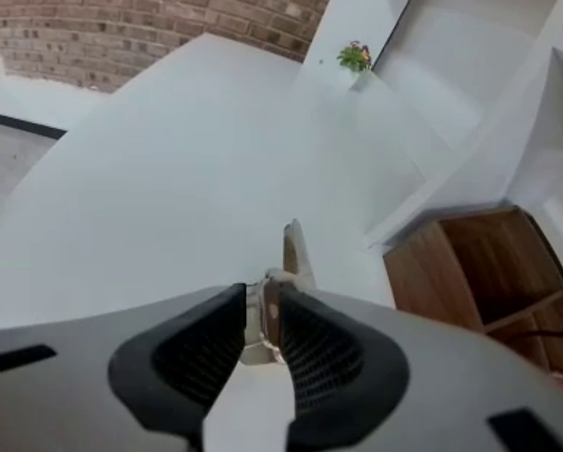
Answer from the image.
1. Locate the white table with one point.
(166, 165)
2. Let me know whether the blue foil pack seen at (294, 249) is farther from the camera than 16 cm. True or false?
I can't see the blue foil pack here.
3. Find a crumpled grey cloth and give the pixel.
I don't see a crumpled grey cloth.
4. Distance, the spot at (60, 146) to the spot at (289, 66)? [centimeters]
63.9 cm
5. Straight-line distance, the spot at (261, 146) to the spot at (392, 194)? [centimeters]
20.7 cm
